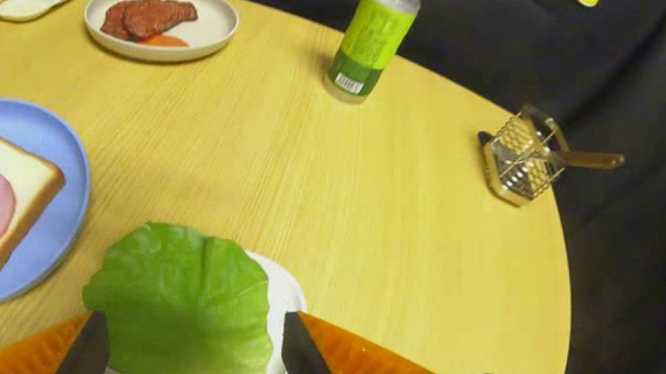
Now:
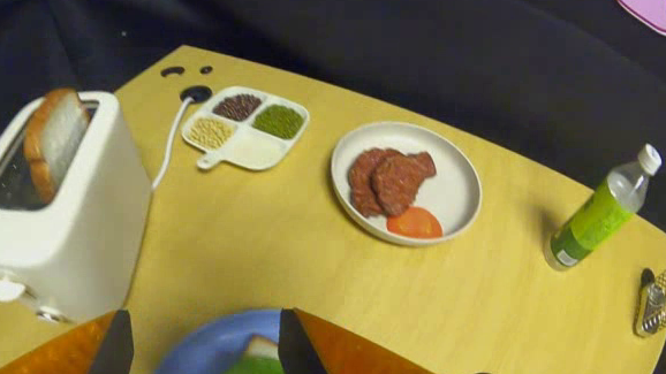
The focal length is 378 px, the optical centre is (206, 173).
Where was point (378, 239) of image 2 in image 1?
[124, 58]
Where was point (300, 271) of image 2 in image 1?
[41, 85]
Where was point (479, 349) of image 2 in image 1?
[243, 151]
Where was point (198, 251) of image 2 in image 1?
out of view
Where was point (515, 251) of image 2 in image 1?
[285, 78]
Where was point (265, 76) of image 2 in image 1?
out of view
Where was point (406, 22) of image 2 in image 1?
out of view
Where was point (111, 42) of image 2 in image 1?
out of view
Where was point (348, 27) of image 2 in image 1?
out of view
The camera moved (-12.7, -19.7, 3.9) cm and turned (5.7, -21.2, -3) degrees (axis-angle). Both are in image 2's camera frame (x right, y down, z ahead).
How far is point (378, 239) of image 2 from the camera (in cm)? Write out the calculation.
Same point in image 1: (124, 58)
Lens distortion: too large to triangulate
Depth ≈ 39.9 cm
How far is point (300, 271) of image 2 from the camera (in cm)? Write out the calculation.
Same point in image 1: (41, 85)
Lens distortion: too large to triangulate
Depth ≈ 38.7 cm
